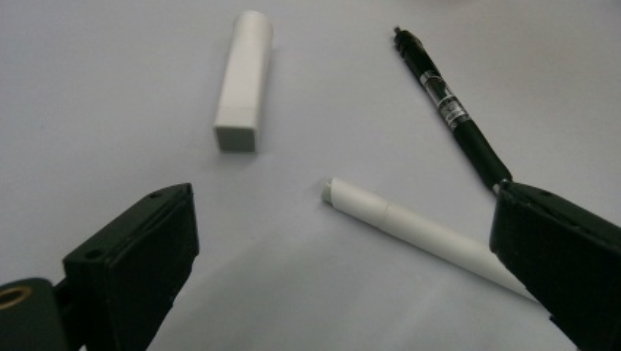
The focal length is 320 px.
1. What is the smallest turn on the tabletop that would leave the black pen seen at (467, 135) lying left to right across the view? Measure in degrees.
76°
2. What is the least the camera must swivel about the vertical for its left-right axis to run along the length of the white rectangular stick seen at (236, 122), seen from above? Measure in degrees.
89°
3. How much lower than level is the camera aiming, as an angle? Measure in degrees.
56°
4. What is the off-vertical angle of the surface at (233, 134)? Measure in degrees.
1°
